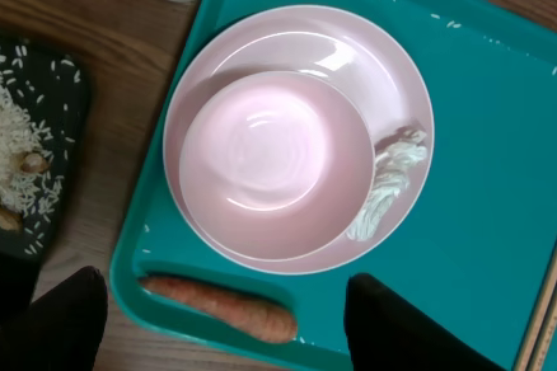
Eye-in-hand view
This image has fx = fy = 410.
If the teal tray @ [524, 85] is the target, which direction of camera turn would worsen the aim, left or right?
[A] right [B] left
[B]
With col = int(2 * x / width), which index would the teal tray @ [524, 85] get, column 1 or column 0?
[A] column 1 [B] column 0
[A]
